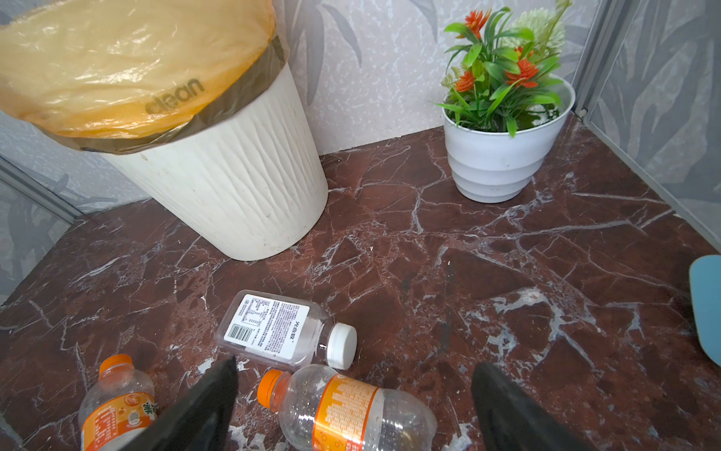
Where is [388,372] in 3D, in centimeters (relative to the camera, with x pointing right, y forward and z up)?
(3.9, 26.0, -13.9)

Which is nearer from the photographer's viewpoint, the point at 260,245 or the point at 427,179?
the point at 260,245

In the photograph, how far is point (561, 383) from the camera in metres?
0.219

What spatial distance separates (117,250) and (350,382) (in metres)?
0.572

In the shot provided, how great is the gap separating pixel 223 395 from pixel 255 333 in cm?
21.5

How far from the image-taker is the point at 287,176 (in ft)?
1.091

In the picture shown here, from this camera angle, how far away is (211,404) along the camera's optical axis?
0.253 feet

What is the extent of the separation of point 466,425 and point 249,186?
314mm

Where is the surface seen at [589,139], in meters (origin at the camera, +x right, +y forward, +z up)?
(0.346, 0.368, 0.118)

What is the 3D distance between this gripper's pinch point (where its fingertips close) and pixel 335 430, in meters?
0.138

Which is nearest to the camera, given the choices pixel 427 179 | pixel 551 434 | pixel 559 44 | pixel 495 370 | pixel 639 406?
pixel 551 434

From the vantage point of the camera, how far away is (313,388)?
0.720 ft

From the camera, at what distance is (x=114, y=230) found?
1.873ft

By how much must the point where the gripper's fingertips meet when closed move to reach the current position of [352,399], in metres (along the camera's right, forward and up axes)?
(0.003, 0.110, -0.079)

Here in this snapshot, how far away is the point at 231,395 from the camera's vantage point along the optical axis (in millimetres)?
90

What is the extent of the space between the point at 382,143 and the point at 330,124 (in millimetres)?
111

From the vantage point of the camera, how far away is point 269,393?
23.6 cm

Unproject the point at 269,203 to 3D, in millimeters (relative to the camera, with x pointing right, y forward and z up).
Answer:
(-106, 333, 28)

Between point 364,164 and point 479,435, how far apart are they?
385 mm

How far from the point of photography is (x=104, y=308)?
0.427 m

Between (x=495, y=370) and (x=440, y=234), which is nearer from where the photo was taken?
(x=495, y=370)

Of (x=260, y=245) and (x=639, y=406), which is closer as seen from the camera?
(x=639, y=406)

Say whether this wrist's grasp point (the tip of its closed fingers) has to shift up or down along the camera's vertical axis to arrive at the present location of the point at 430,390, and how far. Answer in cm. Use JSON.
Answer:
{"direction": "down", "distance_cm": 9.5}

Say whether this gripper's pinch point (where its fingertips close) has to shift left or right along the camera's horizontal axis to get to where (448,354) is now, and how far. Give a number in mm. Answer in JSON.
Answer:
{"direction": "right", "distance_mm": 99}

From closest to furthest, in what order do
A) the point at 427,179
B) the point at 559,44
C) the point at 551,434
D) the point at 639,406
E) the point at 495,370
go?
the point at 551,434 < the point at 495,370 < the point at 639,406 < the point at 559,44 < the point at 427,179

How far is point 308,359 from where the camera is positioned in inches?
9.96

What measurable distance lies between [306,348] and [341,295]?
3.27 inches
